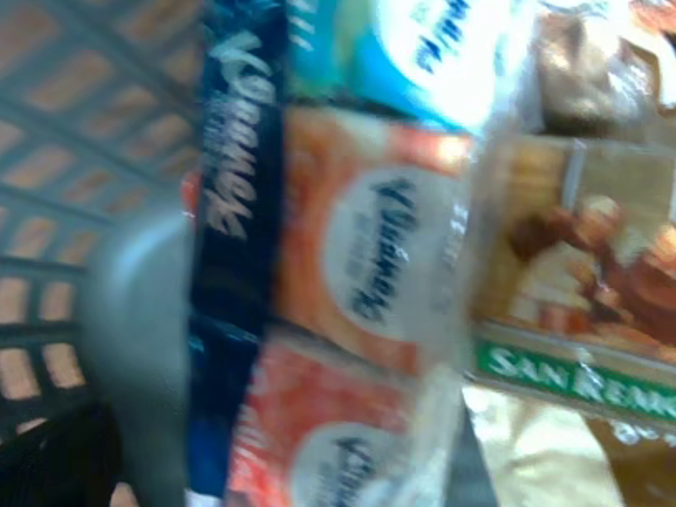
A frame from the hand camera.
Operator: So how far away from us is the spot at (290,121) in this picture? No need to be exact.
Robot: Roughly 12 cm.
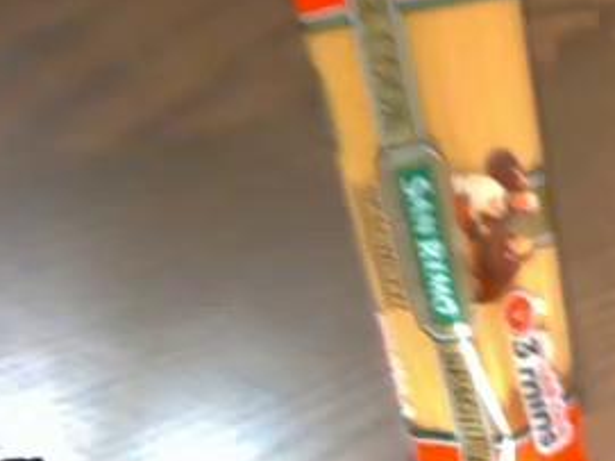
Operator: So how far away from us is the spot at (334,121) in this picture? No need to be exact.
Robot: Roughly 29 cm.
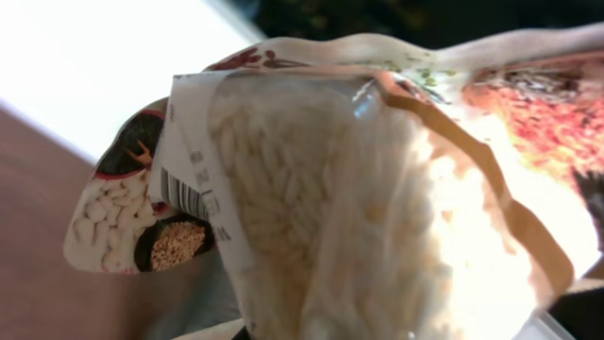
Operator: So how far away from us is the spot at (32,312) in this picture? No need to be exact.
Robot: Roughly 40 cm.
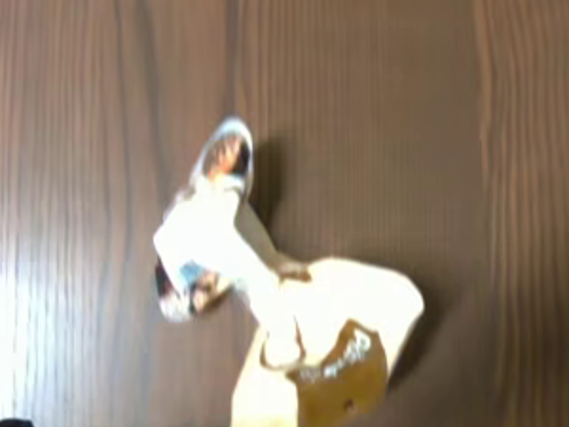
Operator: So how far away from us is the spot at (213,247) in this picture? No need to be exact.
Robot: Roughly 38 cm.
